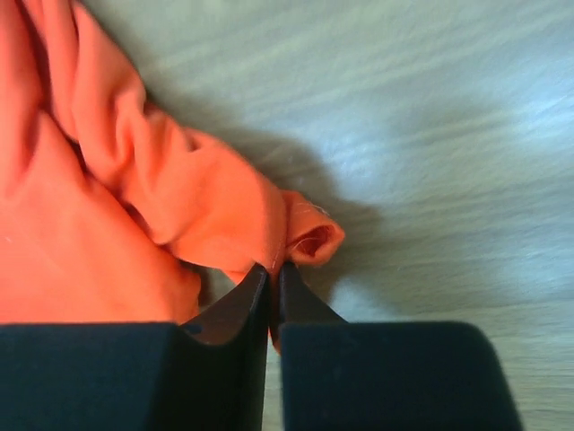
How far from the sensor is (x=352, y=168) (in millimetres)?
150

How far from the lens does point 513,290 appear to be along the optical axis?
132 mm

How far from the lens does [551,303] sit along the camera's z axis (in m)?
0.127

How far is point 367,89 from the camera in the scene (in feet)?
0.465

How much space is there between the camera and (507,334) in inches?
5.35

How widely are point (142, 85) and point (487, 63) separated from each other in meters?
0.157

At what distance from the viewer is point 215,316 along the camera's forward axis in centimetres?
8.6

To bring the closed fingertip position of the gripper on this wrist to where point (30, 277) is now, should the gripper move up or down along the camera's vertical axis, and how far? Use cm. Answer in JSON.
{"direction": "down", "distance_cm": 2.0}

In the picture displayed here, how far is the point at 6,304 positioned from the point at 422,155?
12.00 inches

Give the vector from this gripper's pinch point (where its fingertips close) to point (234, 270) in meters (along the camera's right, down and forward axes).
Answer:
(-0.017, 0.003, 0.001)

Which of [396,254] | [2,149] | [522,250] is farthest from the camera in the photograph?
[2,149]

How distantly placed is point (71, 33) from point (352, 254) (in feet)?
0.584

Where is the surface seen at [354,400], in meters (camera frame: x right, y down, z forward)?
(0.006, 0.016, 0.030)

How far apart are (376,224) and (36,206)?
0.170 m

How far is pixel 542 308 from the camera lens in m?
0.129

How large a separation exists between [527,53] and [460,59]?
0.067 ft

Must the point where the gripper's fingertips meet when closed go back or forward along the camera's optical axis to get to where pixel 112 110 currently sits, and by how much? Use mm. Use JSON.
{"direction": "forward", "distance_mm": 20}

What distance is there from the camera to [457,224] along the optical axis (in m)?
0.136

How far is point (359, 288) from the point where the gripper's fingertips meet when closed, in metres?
0.041

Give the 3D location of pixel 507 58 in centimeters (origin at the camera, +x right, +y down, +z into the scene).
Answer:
(7.5, -5.5, 12.0)

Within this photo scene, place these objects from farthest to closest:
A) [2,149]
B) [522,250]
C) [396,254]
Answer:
[2,149]
[396,254]
[522,250]

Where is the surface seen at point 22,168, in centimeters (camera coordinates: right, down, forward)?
(-13.4, -2.5, 17.4)

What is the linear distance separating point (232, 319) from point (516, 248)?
108mm

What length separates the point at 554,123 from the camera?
117 mm

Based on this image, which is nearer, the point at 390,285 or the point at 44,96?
the point at 390,285

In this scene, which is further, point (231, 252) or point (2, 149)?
point (2, 149)

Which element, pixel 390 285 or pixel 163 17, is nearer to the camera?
pixel 390 285
